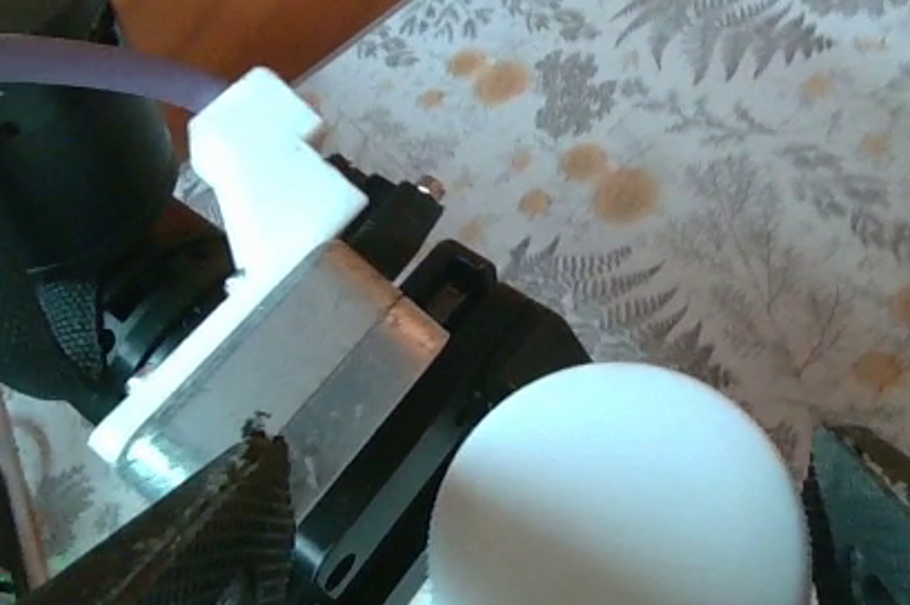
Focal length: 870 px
* **the white cap at (617, 537) depth estimate:** 3.3 inches
